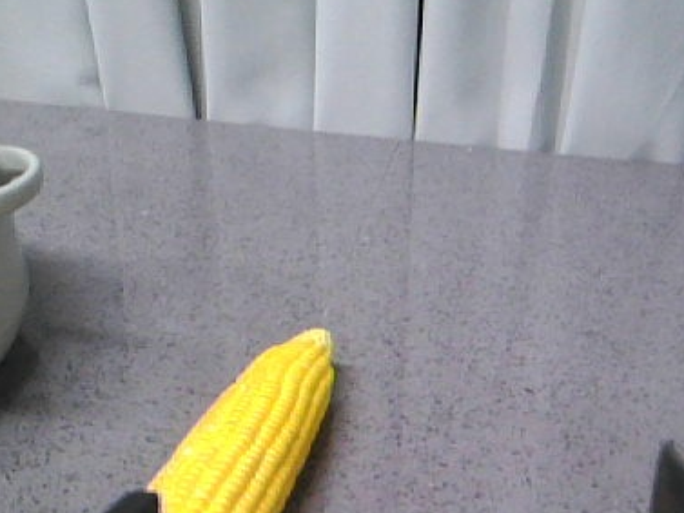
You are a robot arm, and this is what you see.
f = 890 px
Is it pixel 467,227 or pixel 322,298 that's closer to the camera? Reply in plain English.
Weighing pixel 467,227 against pixel 322,298 for camera distance, the nearer is pixel 322,298.

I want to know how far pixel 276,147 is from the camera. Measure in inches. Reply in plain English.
In camera coordinates, pixel 276,147 has a depth of 30 inches.

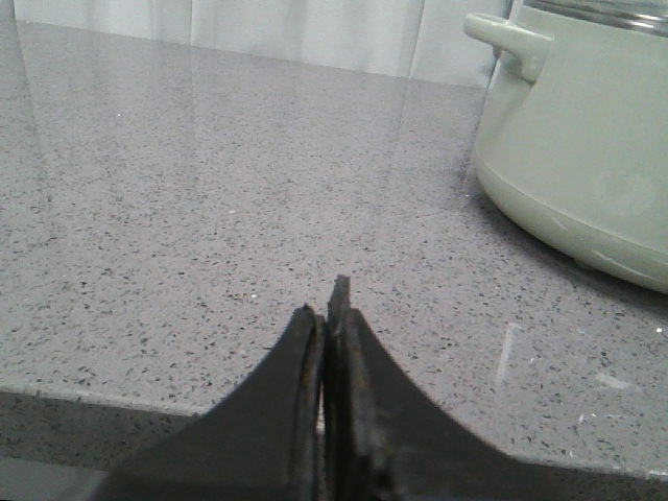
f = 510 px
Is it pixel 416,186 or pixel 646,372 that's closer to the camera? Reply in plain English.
Weighing pixel 416,186 against pixel 646,372 for camera distance, the nearer is pixel 646,372.

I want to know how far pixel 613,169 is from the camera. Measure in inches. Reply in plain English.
In camera coordinates, pixel 613,169 has a depth of 10 inches.

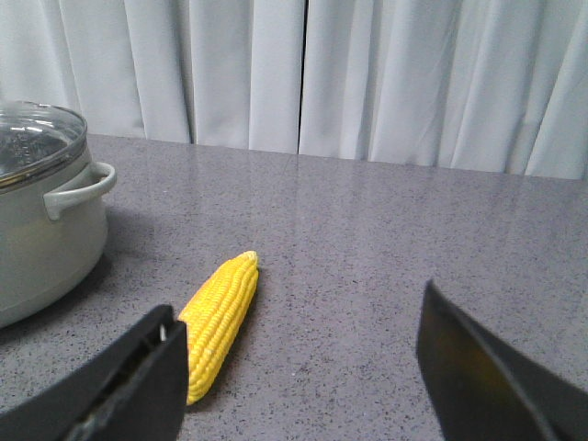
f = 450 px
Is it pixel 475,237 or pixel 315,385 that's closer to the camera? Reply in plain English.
Weighing pixel 475,237 against pixel 315,385 for camera distance, the nearer is pixel 315,385.

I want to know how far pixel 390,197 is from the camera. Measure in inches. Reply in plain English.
In camera coordinates, pixel 390,197 has a depth of 26 inches.

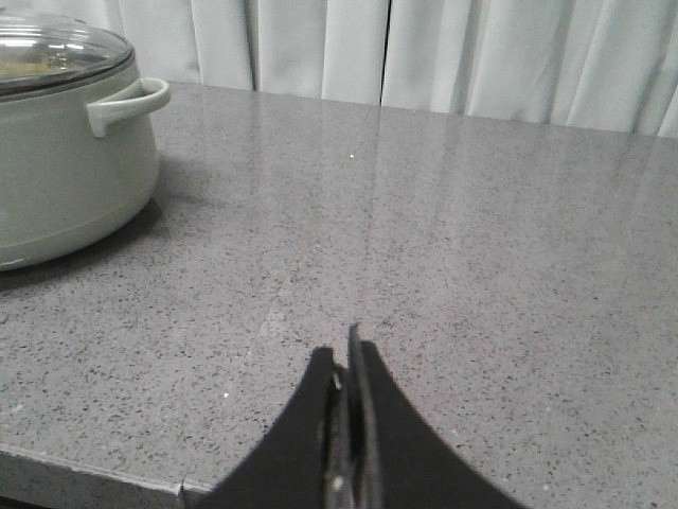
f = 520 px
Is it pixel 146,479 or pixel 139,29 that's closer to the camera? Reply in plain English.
Weighing pixel 146,479 against pixel 139,29 for camera distance, the nearer is pixel 146,479.

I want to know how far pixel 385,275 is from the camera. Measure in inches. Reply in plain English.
In camera coordinates, pixel 385,275 has a depth of 16 inches.

